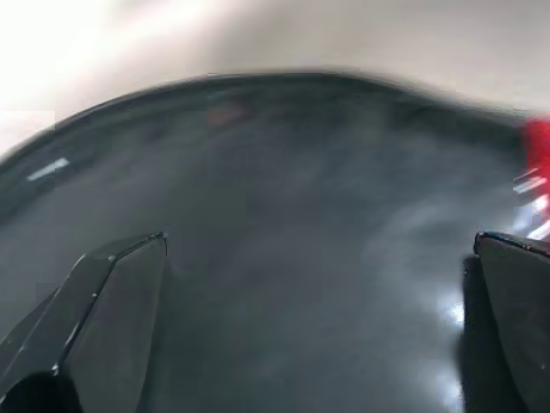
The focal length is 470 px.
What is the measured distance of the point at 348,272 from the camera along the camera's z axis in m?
0.107

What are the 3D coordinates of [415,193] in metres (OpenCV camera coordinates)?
(0.034, -0.003, 0.114)

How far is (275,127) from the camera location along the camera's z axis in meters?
0.130

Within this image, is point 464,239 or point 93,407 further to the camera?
point 464,239

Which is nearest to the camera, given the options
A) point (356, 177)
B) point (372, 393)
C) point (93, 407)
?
point (93, 407)

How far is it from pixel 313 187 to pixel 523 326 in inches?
2.24

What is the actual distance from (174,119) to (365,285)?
0.073 metres

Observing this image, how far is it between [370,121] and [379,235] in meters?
0.033

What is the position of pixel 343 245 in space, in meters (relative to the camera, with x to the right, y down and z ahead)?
(0.016, 0.009, 0.111)

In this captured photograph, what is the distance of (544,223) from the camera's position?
4.29 inches

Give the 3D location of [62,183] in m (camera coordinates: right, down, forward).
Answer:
(-0.058, -0.006, 0.131)

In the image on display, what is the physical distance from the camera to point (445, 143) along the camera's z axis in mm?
119

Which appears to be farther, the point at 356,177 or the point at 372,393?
the point at 356,177

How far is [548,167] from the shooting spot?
11.4 cm

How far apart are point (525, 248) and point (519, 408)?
0.098ft

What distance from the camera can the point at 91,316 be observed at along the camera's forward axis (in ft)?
0.218

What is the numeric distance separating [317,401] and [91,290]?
0.048 metres

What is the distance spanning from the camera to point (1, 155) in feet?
0.544

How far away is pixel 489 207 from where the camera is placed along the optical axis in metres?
0.109

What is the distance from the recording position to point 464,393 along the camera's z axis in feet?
0.290

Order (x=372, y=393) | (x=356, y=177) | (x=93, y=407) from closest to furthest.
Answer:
1. (x=93, y=407)
2. (x=372, y=393)
3. (x=356, y=177)

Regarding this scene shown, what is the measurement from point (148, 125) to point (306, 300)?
7.0 centimetres

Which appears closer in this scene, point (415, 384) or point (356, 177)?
point (415, 384)
